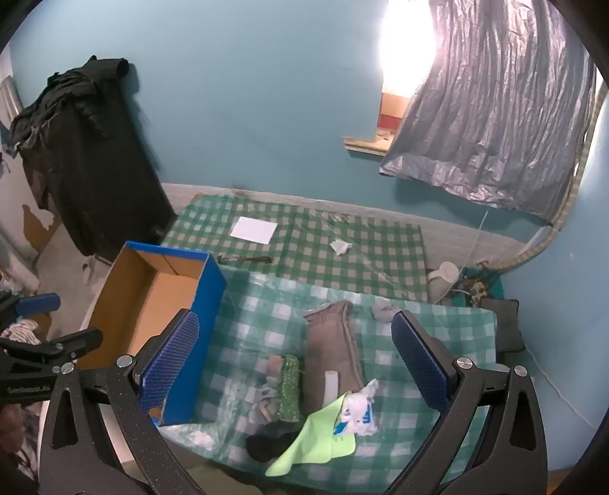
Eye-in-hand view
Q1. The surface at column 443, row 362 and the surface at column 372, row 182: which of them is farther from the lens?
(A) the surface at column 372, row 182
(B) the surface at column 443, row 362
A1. A

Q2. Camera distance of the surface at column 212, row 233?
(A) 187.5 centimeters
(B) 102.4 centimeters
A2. B

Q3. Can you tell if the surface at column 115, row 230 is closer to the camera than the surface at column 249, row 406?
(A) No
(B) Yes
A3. A

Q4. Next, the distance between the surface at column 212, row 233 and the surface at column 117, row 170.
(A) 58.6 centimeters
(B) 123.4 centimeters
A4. A

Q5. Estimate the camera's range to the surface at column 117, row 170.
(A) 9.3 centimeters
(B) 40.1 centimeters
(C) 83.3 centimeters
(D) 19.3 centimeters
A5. C

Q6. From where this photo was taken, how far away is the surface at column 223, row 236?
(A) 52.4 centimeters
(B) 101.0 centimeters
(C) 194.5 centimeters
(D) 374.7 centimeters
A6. B

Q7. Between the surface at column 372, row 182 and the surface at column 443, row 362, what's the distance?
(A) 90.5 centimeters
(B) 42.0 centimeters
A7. A

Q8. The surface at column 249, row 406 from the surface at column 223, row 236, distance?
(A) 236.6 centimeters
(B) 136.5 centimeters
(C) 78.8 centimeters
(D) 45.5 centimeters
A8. C

